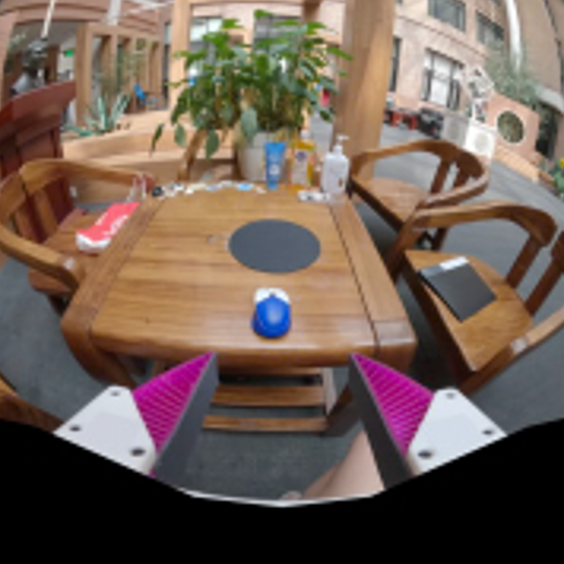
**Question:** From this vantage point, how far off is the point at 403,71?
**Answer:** 503.5 cm

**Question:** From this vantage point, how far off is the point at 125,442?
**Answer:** 6.6 cm

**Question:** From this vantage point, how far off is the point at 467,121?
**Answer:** 386.0 cm

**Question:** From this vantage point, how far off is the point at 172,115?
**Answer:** 114.2 cm

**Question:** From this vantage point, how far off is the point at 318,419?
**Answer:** 77.4 cm

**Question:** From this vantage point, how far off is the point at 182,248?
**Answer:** 61.0 cm

